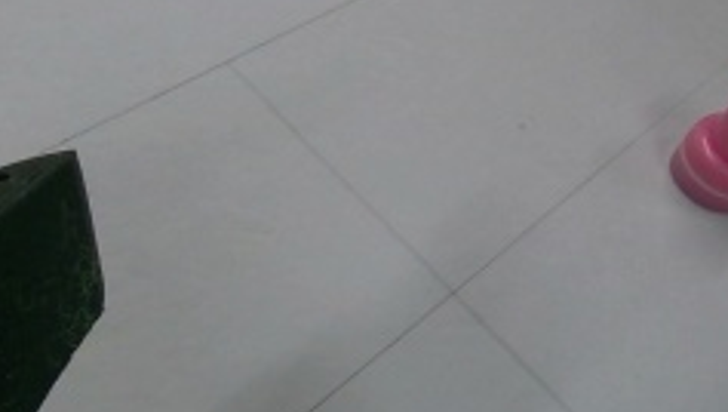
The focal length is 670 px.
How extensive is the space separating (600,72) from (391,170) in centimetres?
8.1

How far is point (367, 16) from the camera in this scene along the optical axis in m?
0.21

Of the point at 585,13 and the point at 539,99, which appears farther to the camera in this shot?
the point at 585,13

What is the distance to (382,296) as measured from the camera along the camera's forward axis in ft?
0.52

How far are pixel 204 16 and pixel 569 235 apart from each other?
0.12 meters

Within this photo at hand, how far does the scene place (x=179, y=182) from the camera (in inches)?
6.64

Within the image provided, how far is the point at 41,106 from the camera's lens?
0.579ft

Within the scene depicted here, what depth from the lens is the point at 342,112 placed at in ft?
0.61

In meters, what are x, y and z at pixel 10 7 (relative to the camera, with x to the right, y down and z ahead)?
(-0.100, -0.056, 0.194)

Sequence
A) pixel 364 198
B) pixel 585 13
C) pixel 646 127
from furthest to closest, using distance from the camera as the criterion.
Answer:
pixel 585 13 > pixel 646 127 > pixel 364 198

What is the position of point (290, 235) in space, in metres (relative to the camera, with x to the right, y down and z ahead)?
(-0.018, 0.007, 0.164)

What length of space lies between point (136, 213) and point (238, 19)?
0.236 feet

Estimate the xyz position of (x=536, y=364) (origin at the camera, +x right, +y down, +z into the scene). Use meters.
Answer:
(0.040, 0.037, 0.154)

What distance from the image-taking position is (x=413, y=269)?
0.536 feet

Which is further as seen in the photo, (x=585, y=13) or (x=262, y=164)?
(x=585, y=13)

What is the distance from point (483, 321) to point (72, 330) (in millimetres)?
99

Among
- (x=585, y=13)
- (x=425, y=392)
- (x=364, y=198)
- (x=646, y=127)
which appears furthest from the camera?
(x=585, y=13)

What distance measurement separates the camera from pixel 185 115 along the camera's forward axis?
0.592 ft

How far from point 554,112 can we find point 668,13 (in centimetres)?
7.1

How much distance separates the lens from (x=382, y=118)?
188 millimetres

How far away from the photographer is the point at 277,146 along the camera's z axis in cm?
17.9

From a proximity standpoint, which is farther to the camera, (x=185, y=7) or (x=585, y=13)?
(x=585, y=13)

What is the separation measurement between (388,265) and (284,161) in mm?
40
